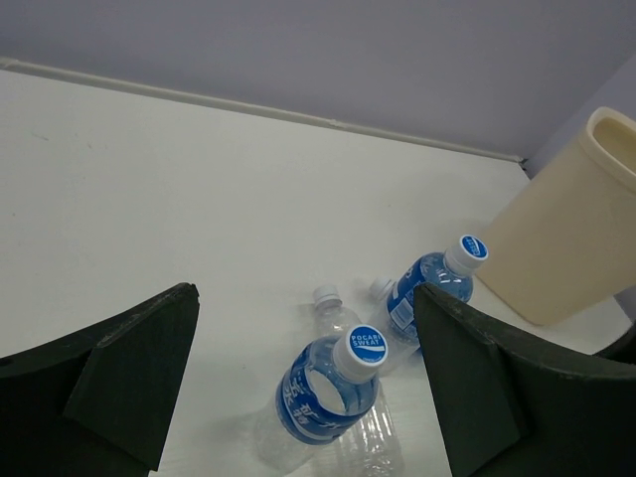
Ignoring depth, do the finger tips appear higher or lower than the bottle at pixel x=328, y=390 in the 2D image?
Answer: higher
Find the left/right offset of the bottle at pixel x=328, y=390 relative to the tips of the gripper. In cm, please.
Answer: 1.1 centimetres right
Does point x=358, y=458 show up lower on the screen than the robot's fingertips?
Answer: yes
